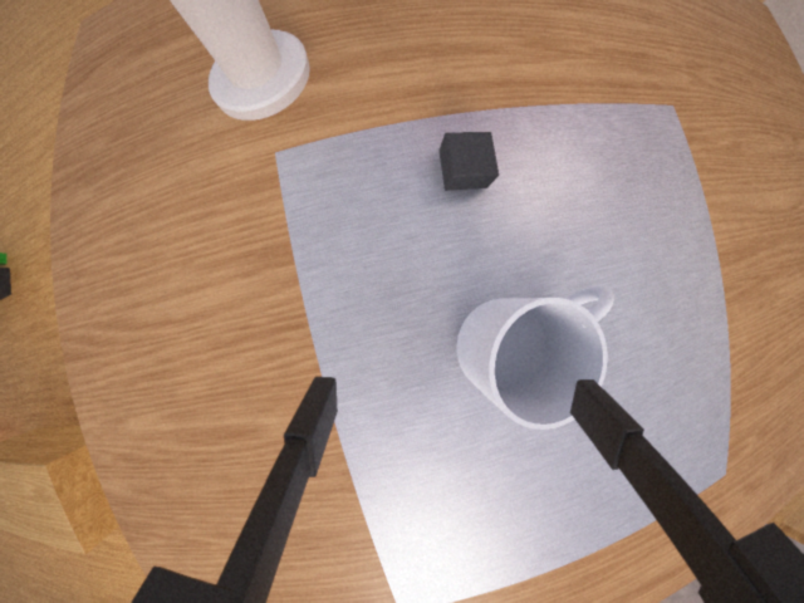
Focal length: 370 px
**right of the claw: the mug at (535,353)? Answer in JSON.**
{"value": true}

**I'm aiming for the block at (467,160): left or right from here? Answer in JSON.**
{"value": "right"}

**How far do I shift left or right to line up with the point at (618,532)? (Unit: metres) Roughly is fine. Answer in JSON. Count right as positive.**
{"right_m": 0.20}

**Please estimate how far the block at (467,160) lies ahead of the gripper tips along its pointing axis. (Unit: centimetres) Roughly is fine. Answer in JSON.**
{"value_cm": 14}

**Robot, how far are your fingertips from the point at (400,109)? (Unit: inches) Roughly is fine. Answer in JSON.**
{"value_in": 10}

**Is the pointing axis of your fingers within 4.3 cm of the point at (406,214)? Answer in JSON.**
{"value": false}

